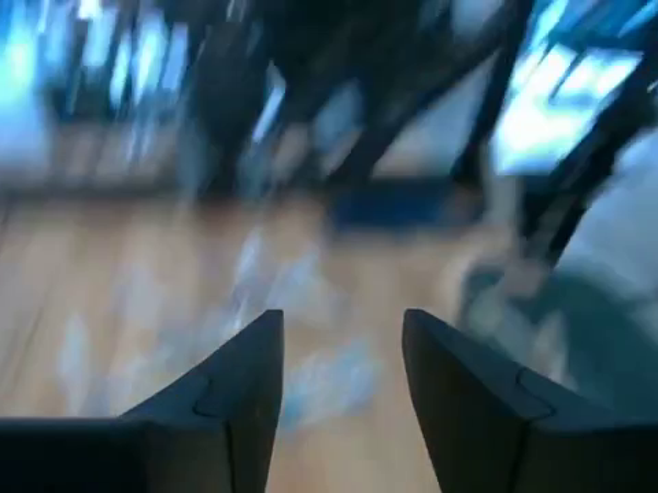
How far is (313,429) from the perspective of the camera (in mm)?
339

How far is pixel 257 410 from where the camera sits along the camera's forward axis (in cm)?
7.0

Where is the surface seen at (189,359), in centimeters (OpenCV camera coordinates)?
(-12.0, 9.7, 37.3)

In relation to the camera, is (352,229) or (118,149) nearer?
(352,229)

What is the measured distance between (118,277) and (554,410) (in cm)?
45.1

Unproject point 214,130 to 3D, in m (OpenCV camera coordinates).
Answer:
(-0.147, -0.148, 0.563)

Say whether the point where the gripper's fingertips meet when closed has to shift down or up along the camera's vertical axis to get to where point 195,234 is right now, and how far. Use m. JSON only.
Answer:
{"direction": "up", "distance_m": 0.033}

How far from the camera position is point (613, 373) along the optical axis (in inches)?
15.87

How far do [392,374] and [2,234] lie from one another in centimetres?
44.0

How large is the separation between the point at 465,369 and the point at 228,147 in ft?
1.788

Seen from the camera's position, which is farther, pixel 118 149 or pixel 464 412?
pixel 118 149

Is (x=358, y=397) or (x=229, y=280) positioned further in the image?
(x=229, y=280)

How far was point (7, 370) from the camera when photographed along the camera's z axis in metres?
0.342

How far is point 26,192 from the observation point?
1.744ft

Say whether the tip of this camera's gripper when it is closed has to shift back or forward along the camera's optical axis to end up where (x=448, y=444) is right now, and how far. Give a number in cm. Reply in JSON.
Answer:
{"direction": "back", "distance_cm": 2.9}

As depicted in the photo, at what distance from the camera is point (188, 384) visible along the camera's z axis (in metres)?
0.065

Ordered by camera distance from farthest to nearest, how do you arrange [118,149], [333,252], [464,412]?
[118,149], [333,252], [464,412]

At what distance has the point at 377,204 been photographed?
1.943 ft

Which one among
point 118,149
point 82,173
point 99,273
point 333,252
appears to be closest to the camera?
point 99,273

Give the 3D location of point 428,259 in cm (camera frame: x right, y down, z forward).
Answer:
(11.5, 1.5, 52.4)

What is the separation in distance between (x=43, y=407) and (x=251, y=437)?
0.340 metres

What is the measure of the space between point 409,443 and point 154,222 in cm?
36.8

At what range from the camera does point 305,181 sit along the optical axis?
0.623m

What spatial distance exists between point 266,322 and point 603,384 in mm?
410

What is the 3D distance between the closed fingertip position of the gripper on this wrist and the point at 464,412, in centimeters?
4.0

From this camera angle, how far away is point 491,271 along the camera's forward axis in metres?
0.514

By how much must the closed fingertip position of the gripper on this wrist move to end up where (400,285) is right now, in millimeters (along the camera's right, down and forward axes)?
(72, 22, 374)
